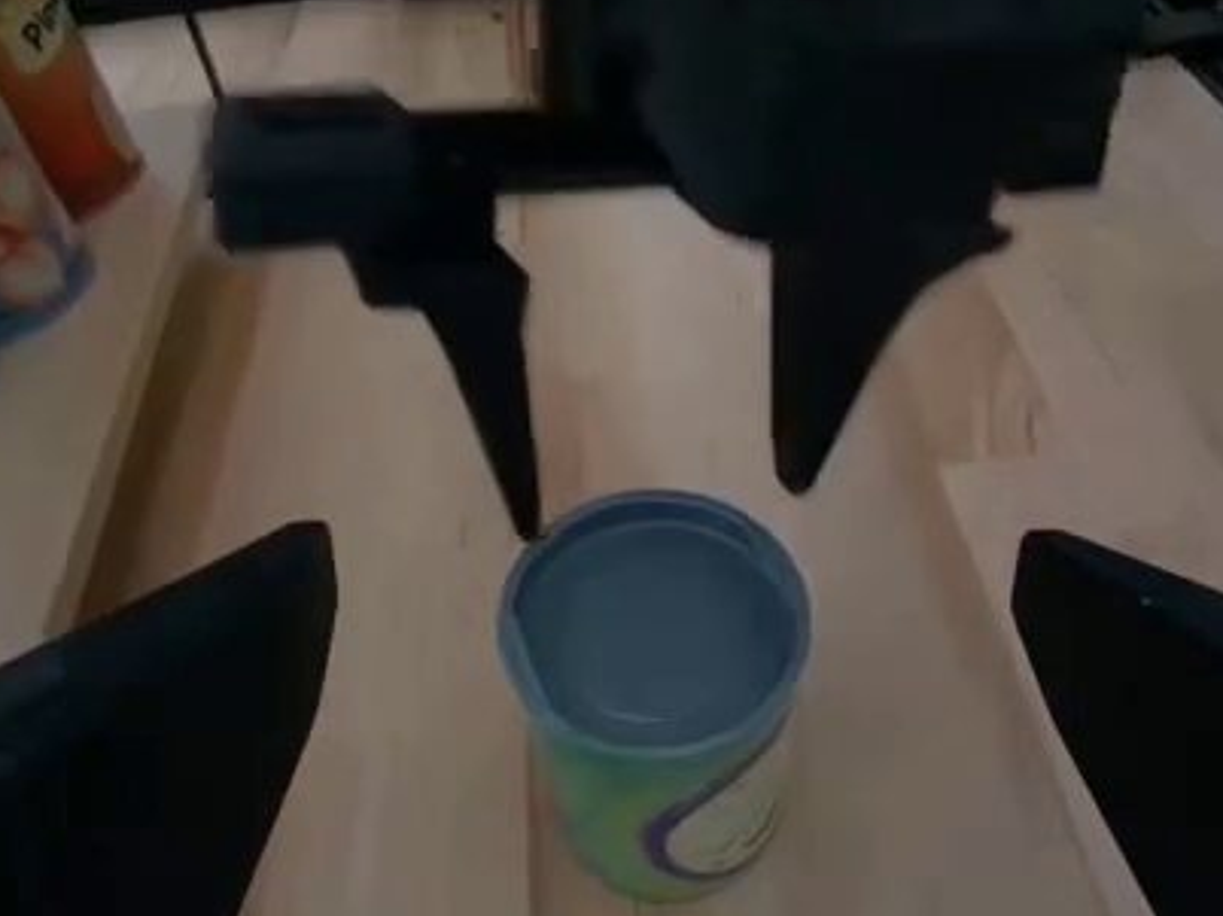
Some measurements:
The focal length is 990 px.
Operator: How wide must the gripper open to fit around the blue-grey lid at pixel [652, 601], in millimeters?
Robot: Around 66 millimeters, I'd say.
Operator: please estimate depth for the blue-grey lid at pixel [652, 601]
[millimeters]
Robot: The blue-grey lid at pixel [652, 601] sits about 222 millimeters away.
